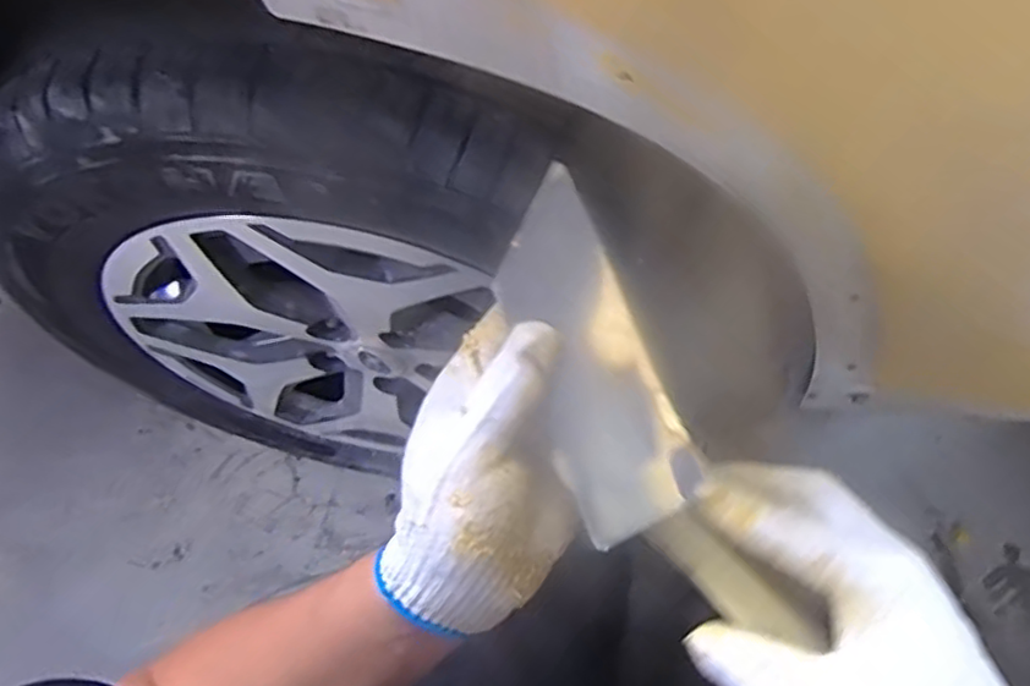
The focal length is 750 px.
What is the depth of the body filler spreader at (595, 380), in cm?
30.4
